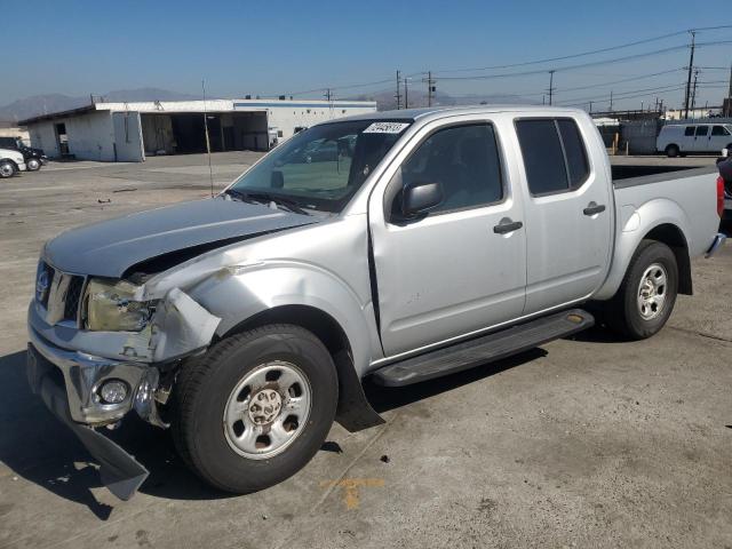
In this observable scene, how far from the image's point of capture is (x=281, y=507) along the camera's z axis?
3088mm

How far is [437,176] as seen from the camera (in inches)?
151

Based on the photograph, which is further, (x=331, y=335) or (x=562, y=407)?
(x=562, y=407)

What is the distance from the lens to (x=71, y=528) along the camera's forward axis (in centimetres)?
296

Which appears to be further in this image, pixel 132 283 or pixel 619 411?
pixel 619 411

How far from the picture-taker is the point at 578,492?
315 centimetres

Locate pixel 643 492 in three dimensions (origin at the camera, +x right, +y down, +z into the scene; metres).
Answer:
(1.39, 1.09, 3.14)

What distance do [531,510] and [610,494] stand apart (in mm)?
445

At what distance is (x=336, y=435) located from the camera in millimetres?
3820

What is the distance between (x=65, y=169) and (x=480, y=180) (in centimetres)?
3807

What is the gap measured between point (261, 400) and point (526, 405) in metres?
1.88

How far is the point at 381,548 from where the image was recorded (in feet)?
9.10

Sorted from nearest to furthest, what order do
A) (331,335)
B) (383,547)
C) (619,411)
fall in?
1. (383,547)
2. (331,335)
3. (619,411)

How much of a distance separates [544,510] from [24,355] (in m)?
4.32

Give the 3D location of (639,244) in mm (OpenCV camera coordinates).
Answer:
(2163, -239, 4949)

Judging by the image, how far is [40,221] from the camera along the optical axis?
1384cm

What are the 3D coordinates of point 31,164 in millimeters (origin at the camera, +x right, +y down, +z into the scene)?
(-18099, -5971, 33906)

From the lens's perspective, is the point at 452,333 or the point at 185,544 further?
the point at 452,333

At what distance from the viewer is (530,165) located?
4172 millimetres

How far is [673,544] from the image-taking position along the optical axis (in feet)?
9.02

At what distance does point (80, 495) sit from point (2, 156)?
100ft

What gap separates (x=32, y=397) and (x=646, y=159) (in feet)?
118

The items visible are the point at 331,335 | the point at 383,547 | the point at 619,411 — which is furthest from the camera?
the point at 619,411
